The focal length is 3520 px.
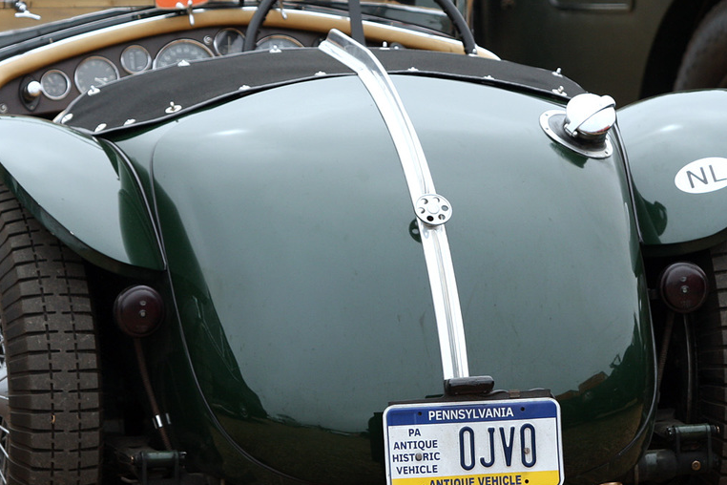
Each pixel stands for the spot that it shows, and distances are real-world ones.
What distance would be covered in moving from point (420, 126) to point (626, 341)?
25.1 inches

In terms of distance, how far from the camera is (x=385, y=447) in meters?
6.43

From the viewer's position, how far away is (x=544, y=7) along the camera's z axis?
14.6m

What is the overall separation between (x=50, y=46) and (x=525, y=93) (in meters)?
1.79

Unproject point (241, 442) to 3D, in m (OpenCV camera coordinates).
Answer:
(-0.22, 0.37, 6.51)

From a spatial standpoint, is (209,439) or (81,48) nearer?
(209,439)

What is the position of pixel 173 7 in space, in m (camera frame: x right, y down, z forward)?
(-0.49, -0.60, 9.02)

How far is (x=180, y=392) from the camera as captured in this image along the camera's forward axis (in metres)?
6.65

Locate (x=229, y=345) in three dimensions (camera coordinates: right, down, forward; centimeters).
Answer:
(-25, 19, 654)

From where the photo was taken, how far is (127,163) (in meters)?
7.04

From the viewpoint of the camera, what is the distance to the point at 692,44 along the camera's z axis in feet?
40.0

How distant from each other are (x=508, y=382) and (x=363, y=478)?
12.6 inches

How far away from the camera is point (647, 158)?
7.28m

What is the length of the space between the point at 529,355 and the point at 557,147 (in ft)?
2.19

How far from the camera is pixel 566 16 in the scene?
14352 millimetres

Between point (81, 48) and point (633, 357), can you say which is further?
point (81, 48)

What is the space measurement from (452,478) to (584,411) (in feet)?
1.01

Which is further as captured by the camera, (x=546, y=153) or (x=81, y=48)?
(x=81, y=48)

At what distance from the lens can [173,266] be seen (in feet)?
22.1

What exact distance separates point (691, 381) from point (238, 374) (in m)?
1.07

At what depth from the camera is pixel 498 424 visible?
648 cm
